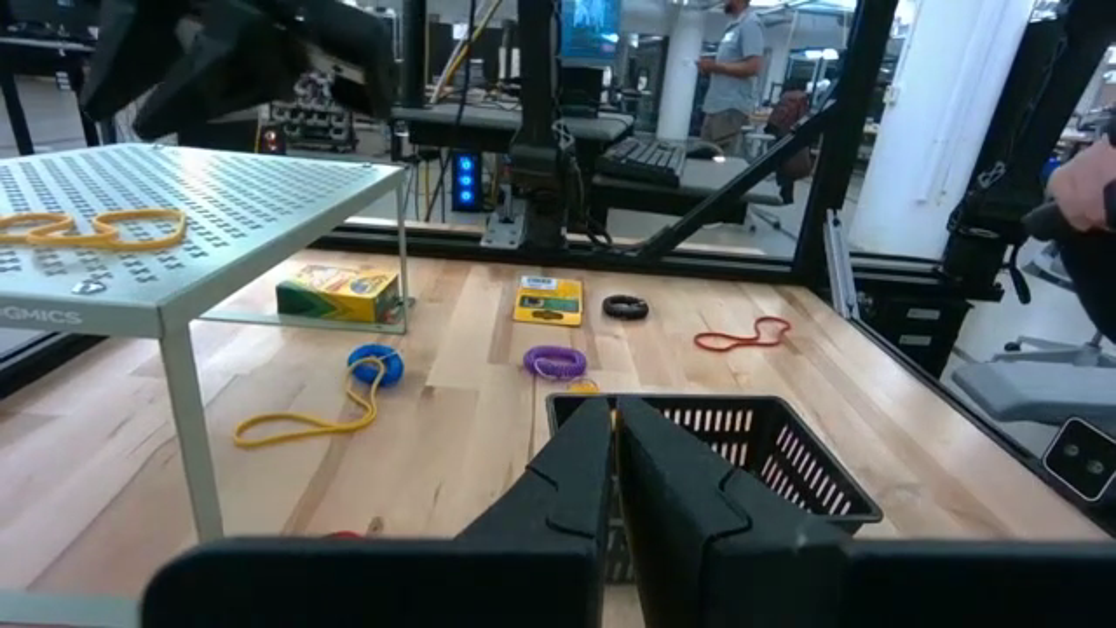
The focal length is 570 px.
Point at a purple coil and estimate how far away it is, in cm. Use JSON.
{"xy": [555, 363], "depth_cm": 50.0}
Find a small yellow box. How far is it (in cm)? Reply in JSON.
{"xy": [332, 293], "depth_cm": 54.4}
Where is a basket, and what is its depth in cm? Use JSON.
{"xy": [754, 430], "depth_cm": 37.3}
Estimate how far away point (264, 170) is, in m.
0.42
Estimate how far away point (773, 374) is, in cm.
52.6
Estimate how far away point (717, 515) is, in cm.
6.3
